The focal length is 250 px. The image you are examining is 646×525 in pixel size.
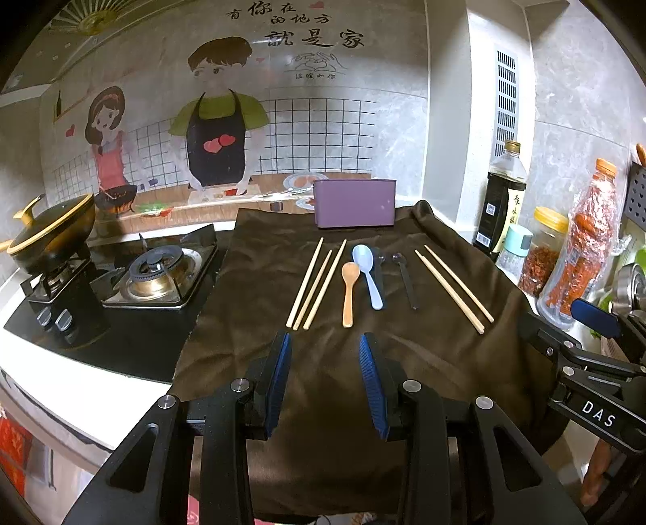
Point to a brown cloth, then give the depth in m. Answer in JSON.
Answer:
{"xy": [258, 258], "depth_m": 0.435}

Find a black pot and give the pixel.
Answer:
[50, 234]

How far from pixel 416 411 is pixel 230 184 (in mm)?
650

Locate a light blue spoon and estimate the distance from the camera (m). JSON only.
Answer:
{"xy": [368, 275], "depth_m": 0.396}

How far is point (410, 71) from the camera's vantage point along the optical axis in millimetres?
445

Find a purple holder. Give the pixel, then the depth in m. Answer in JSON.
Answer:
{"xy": [354, 201], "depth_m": 0.524}

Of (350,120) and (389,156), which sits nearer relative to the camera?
(350,120)

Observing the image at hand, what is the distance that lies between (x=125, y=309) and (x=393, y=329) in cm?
42.1

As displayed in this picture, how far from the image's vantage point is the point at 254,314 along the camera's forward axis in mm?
323

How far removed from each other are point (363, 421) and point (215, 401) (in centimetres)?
17.7

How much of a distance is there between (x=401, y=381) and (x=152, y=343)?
0.325 meters

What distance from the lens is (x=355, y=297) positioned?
0.357 metres

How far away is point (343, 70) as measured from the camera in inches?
17.63

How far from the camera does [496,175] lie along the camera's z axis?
0.354m

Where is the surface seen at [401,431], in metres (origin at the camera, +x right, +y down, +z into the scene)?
(0.024, 0.050, 0.064)

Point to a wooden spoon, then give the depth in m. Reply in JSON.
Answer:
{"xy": [350, 292], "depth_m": 0.362}

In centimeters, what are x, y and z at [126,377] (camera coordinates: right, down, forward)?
(-24.7, 13.1, 21.5)

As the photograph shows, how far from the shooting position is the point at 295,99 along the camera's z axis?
48.5cm

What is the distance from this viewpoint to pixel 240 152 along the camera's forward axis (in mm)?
546

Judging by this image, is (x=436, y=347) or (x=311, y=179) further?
(x=311, y=179)

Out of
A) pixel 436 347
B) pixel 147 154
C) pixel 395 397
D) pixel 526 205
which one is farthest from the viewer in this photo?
pixel 147 154

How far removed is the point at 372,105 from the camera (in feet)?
1.645

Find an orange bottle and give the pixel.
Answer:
(585, 246)
